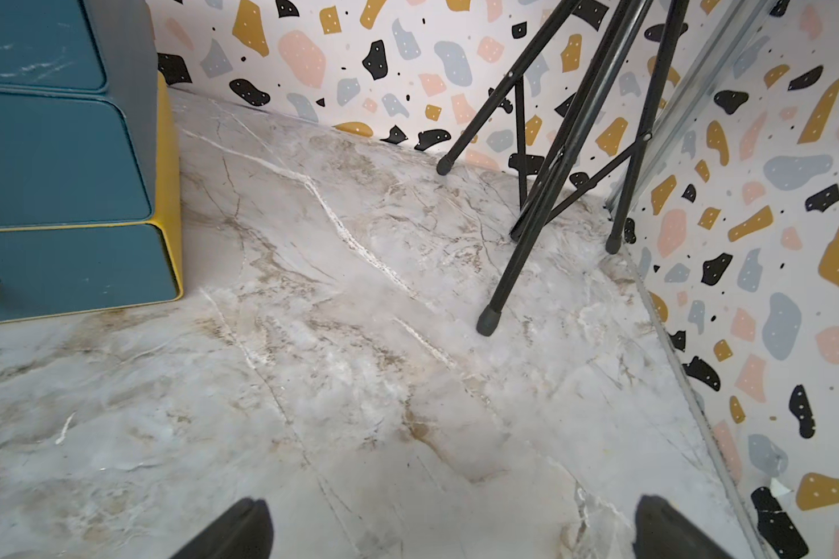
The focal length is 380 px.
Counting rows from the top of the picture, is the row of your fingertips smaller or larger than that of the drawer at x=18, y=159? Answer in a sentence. The row number is larger for the fingertips.
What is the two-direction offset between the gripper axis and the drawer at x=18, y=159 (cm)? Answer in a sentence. You'd move 21.6 cm left and 6.1 cm up.
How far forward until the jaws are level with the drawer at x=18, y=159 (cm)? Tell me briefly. Approximately 13.3 cm.
